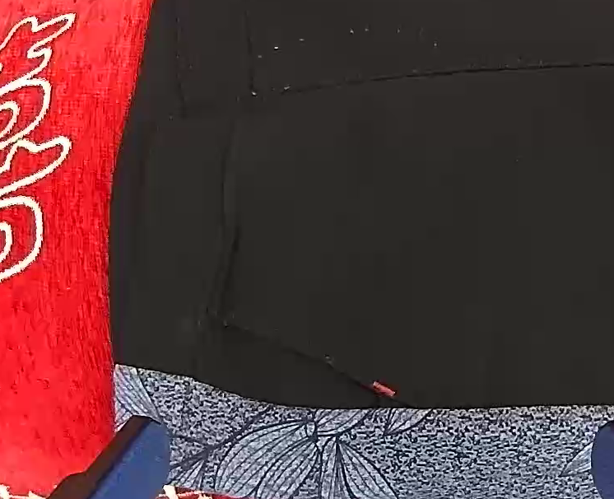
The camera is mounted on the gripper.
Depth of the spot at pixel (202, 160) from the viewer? 21.3 centimetres.
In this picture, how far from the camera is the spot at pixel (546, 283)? 16.8 centimetres.
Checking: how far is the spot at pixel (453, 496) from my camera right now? 17.9 centimetres.
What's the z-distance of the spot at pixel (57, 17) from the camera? 25.6 centimetres.
